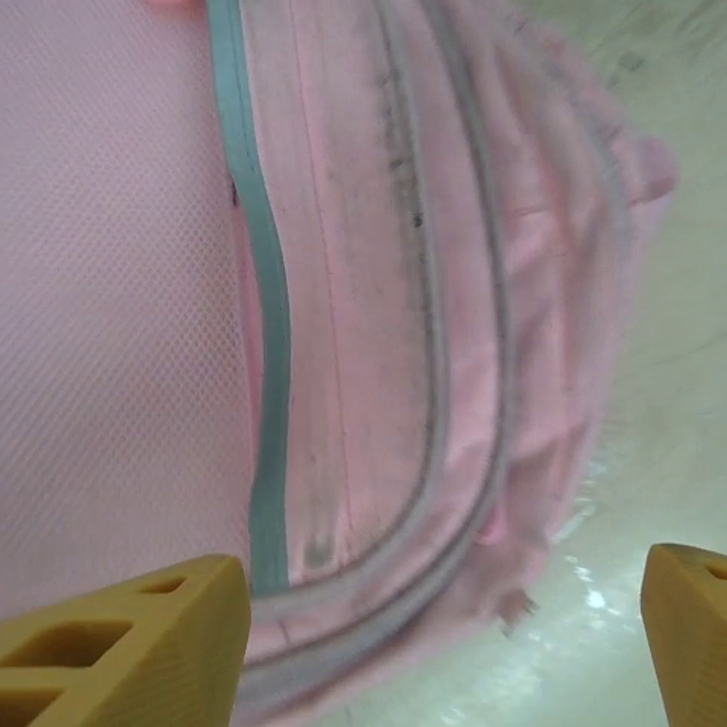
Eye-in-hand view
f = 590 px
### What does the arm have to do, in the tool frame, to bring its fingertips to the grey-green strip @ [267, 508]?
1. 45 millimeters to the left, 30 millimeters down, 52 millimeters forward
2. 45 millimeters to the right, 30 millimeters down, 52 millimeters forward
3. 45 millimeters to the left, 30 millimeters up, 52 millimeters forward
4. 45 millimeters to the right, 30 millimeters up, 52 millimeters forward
1.

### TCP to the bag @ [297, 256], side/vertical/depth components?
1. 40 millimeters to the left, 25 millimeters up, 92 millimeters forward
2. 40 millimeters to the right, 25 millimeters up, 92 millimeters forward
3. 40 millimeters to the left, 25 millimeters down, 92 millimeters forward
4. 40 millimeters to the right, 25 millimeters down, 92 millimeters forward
1.

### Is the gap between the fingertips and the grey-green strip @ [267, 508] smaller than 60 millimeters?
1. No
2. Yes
1.

